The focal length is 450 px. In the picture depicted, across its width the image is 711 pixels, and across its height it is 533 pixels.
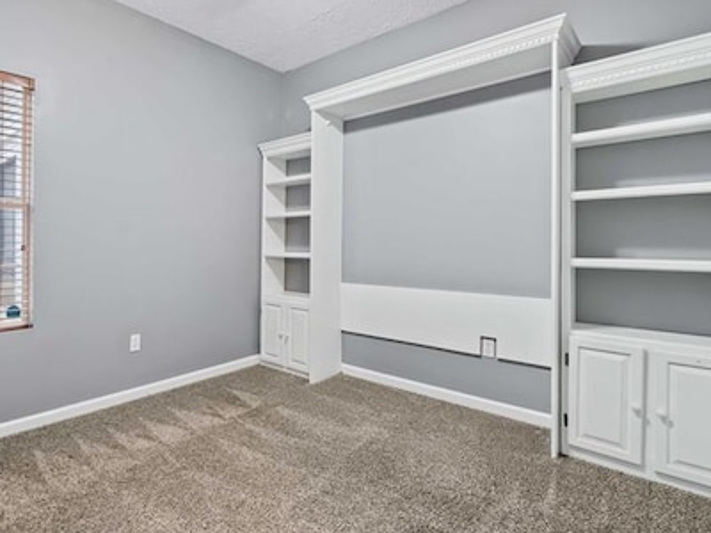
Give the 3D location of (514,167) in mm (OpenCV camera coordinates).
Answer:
(971, -640, 3040)

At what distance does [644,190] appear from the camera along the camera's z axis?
236cm

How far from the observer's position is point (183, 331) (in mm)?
3383

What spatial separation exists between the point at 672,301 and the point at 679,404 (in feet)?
1.75

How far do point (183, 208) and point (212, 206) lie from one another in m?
0.28

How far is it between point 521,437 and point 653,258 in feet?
3.92

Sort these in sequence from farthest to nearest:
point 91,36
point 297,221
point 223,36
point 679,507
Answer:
1. point 297,221
2. point 223,36
3. point 91,36
4. point 679,507

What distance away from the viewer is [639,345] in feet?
7.93

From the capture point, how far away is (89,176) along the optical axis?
271cm

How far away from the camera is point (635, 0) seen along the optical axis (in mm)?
2661

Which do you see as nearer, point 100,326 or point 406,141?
point 100,326

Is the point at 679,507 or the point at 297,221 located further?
the point at 297,221

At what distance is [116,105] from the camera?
2.82 m

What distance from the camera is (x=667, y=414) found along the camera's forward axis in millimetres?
2376

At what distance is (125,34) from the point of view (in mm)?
2847

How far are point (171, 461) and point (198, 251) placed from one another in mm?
1713

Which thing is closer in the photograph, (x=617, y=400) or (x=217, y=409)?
(x=617, y=400)

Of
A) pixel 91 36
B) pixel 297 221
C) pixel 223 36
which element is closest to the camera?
pixel 91 36

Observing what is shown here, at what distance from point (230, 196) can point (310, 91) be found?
1234mm

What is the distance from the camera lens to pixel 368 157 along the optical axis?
3.66 meters

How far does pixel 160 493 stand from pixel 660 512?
2.13 metres

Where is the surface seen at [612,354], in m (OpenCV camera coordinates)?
(1.23, 0.42, 2.49)

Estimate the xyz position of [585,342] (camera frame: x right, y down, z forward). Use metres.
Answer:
(1.14, 0.38, 2.55)
